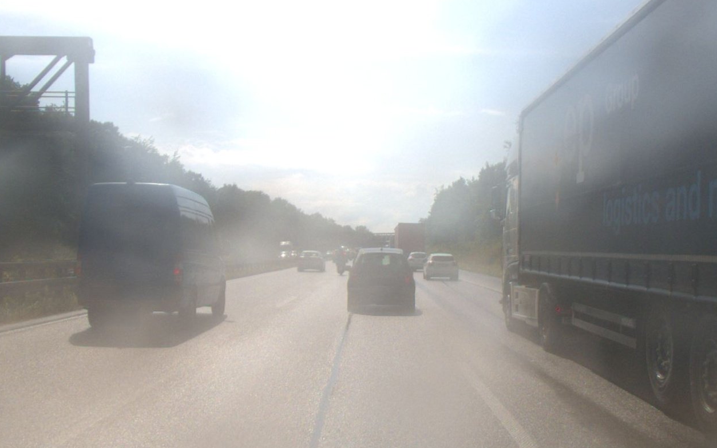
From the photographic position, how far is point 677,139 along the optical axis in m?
8.49

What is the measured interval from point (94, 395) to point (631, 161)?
20.4 ft

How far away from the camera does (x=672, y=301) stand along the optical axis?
883 centimetres

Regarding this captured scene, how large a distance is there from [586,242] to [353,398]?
402cm

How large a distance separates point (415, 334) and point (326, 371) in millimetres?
5503

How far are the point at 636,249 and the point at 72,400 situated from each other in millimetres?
5996

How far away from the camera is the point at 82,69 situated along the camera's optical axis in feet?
98.5

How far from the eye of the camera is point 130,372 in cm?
1176

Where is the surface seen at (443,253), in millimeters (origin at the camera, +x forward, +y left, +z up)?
(50200, -4643, -1552)

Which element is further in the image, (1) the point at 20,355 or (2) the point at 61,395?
(1) the point at 20,355

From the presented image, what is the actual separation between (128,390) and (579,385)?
5232 mm

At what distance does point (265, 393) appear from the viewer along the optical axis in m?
10.2

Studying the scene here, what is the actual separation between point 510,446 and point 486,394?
2.76m

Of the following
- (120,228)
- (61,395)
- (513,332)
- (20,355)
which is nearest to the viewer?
(61,395)

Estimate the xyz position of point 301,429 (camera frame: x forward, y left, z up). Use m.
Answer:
(8.14, 0.50, -1.73)

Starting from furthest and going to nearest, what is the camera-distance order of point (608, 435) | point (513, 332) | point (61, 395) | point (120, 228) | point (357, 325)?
point (357, 325) > point (513, 332) > point (120, 228) > point (61, 395) > point (608, 435)

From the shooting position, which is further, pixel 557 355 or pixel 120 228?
pixel 120 228

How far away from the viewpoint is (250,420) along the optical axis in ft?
27.9

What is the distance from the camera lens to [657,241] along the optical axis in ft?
29.5

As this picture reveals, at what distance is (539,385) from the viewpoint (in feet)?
35.8

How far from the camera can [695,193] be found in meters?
7.87

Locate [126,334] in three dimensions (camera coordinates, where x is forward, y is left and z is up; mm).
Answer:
(16795, 4187, -1913)

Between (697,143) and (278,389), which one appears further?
(278,389)
